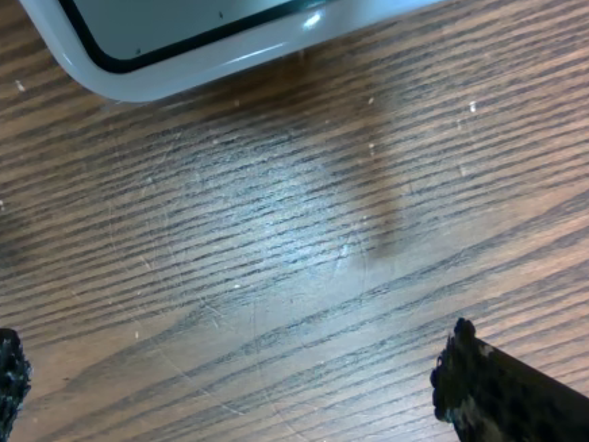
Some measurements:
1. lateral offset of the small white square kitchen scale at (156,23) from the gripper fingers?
1.2 cm to the left, approximately.
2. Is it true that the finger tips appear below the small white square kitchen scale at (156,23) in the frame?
Yes.
